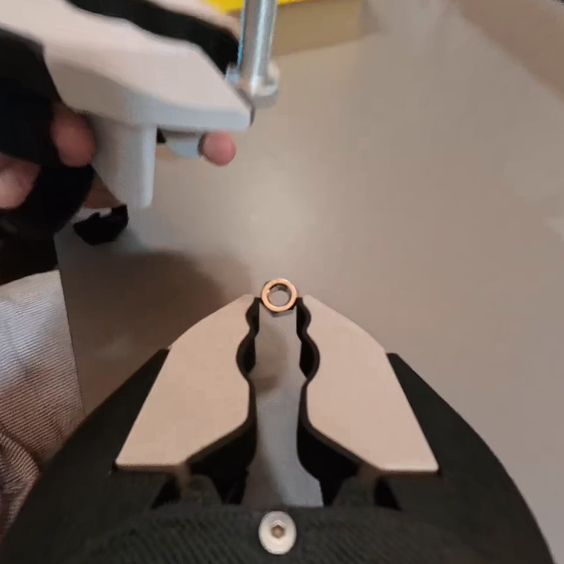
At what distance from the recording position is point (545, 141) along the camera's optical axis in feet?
0.93

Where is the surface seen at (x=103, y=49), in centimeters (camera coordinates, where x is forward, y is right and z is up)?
(9.1, -4.8, 6.1)

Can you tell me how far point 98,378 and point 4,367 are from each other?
0.14 meters

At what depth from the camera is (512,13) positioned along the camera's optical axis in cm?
39.1

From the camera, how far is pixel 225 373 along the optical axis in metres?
0.08

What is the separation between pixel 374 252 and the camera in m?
0.22

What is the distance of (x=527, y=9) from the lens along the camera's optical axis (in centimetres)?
39.7

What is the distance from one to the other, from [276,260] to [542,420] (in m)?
0.18

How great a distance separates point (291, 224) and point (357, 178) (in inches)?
2.69

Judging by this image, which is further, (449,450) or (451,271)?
(451,271)

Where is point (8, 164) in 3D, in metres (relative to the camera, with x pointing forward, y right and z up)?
(0.152, -0.128, 0.053)

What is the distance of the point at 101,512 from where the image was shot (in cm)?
5.1

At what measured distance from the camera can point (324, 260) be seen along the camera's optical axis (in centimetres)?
21.1

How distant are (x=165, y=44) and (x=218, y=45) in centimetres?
2.5

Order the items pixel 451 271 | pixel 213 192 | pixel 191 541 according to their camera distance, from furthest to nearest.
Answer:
pixel 213 192, pixel 451 271, pixel 191 541

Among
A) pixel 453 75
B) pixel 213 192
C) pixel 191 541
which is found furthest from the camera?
pixel 453 75

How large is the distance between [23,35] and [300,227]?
160 millimetres

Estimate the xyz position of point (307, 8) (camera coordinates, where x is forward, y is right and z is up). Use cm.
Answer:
(37.3, 2.8, 28.9)

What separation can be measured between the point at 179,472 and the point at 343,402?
4.1 cm

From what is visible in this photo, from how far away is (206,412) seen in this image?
0.236 feet

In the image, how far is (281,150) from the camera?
261 mm

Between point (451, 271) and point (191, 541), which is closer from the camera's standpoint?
point (191, 541)
